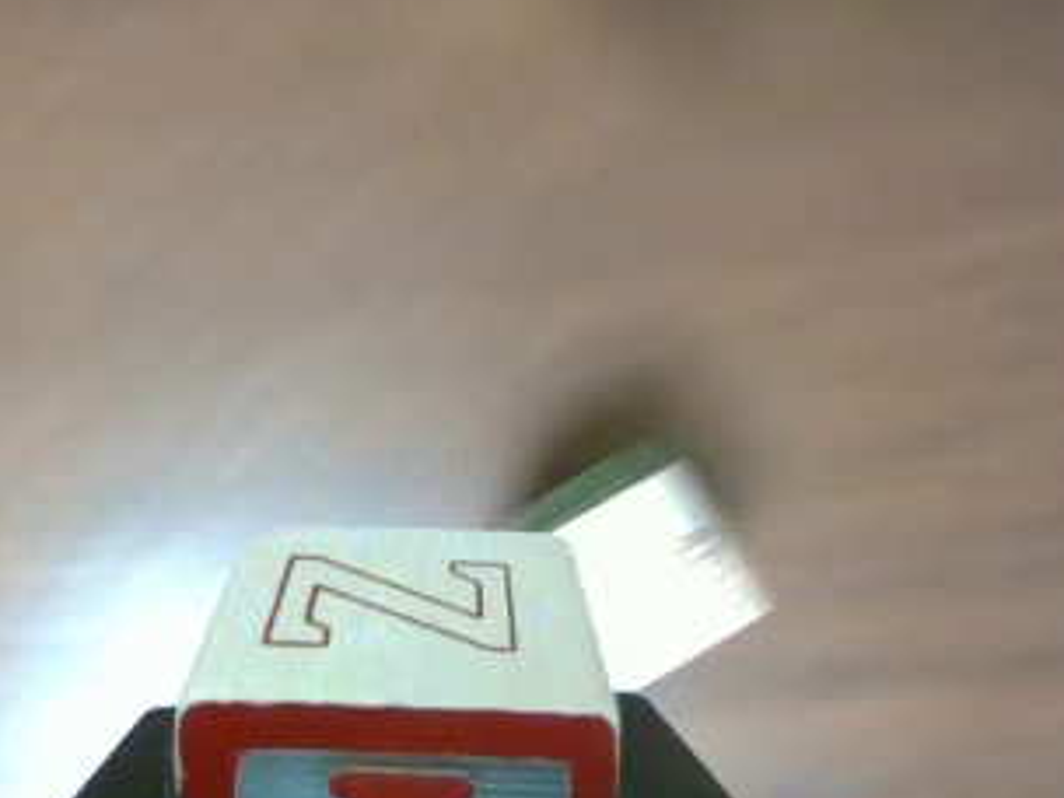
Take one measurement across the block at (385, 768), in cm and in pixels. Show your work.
Physical span ≈ 2.9 cm
Endpoints: (180, 768), (614, 768)
Span in pixels = 614 - 180 = 434 px
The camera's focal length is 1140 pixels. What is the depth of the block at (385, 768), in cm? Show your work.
Depth = focal length · physical span / span in pixels = 1140 · 2.9 / 434 = 7.6 cm
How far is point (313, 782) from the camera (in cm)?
7.4
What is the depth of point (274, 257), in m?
0.222
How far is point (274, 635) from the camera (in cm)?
8.2
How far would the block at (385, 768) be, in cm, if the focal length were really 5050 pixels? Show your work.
Depth = focal length · physical span / span in pixels = 5050 · 2.9 / 434 = 33.7 cm
